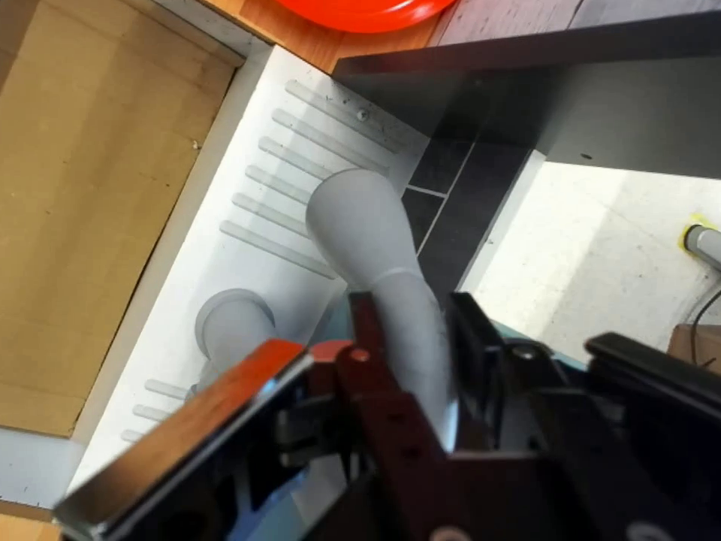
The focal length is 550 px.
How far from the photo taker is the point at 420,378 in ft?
0.392

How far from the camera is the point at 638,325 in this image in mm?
1282

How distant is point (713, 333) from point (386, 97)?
126.6cm

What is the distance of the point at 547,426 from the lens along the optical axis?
0.096 meters

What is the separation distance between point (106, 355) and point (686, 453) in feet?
1.365

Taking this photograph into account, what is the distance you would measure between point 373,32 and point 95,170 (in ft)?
0.713

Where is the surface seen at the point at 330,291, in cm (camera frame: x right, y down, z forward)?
(-2.1, 1.4, 37.1)

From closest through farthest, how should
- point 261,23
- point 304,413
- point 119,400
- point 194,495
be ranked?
point 194,495, point 304,413, point 261,23, point 119,400

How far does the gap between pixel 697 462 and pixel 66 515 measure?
0.107 metres

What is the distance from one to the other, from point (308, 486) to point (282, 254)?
9.50 inches

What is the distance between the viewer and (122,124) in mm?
379

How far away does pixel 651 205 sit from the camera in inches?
48.01

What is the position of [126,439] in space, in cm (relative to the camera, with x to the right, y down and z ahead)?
(-15.0, 10.8, 34.4)

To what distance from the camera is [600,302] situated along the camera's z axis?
1.224m

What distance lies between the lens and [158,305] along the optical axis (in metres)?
0.329

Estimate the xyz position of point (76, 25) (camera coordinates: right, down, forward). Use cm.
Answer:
(-18.4, -15.9, 34.7)

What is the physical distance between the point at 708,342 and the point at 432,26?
47.49 inches

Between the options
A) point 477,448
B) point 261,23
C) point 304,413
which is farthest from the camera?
point 261,23

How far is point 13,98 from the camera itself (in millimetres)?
345

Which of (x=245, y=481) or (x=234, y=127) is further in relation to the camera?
(x=234, y=127)

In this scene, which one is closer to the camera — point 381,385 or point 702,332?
point 381,385

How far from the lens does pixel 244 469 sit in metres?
0.093

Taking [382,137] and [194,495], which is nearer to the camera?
[194,495]
